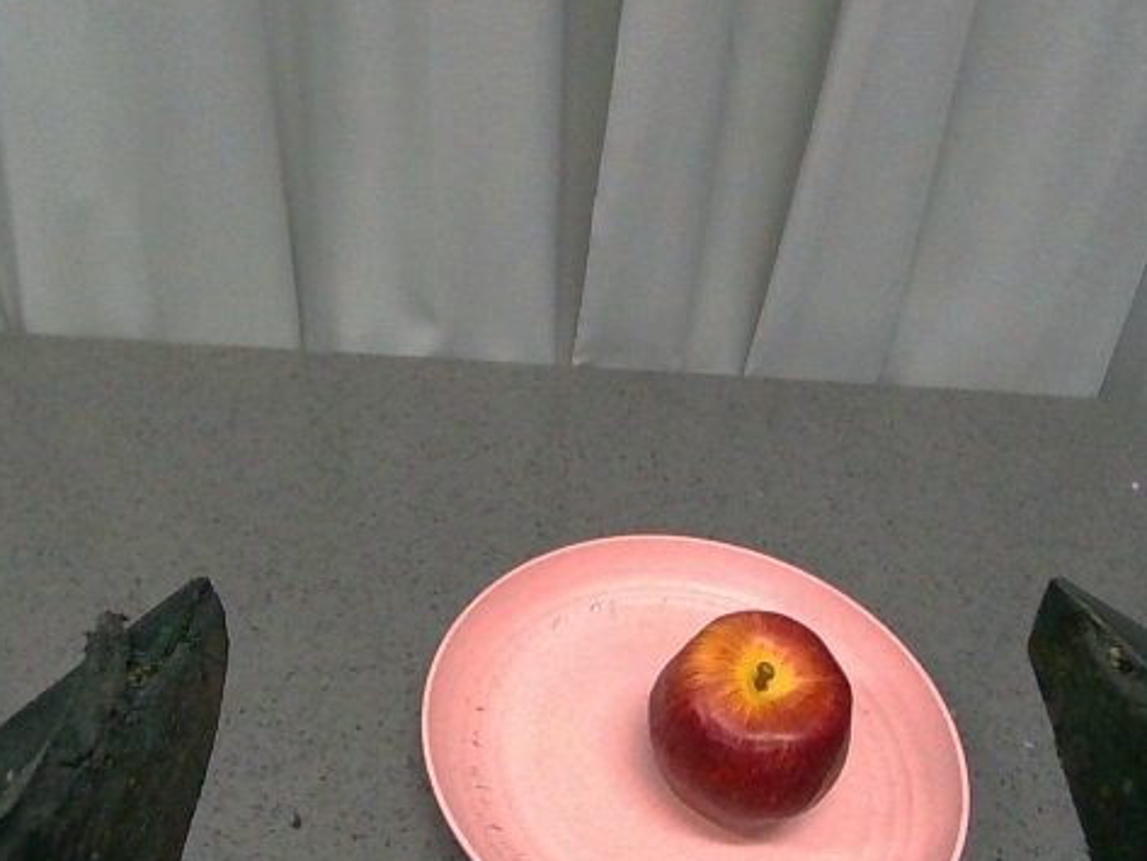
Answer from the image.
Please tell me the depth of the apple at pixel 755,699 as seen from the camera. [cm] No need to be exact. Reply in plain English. Approximately 36 cm.
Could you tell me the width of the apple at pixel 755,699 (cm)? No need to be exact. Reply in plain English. I'd put it at 8 cm.
